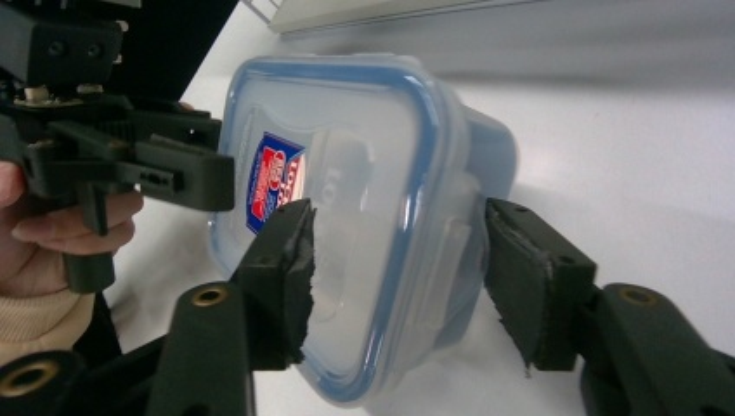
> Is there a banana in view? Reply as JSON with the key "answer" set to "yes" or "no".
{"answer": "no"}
> Need depth of the spot at (437,222) from the camera.
8.3 cm
> Relative to the camera, is the container seen at (347,146) farther off than the spot at (630,40)?
no
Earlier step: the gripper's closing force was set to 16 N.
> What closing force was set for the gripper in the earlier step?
The closing force was set to 16 N.
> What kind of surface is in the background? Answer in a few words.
A plain white surface
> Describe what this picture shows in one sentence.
Black gripper jaws are around a clear plastic container with a blue-edged lid, while a hand at the left holds another black gripper device near it.
